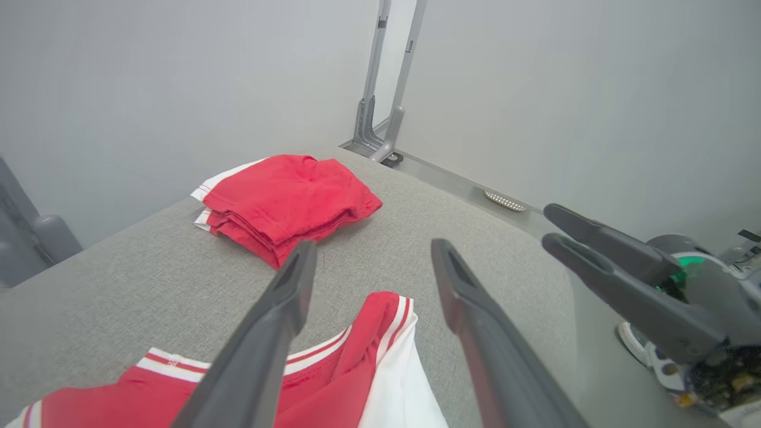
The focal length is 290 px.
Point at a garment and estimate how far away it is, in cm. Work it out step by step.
Position in the image: (281, 201)
Opposite edges: (224, 234), (343, 166)
Size in the image = sqrt((343 - 224)**2 + (234 - 166)**2) = 137 px
Actual size ~ 15.6 cm
Depth = focal length * actual size / size in the image = 290 * 15.6 / 137 = 33.0 cm
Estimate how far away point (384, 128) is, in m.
1.295
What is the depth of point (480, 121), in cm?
101.2
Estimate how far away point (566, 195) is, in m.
0.983
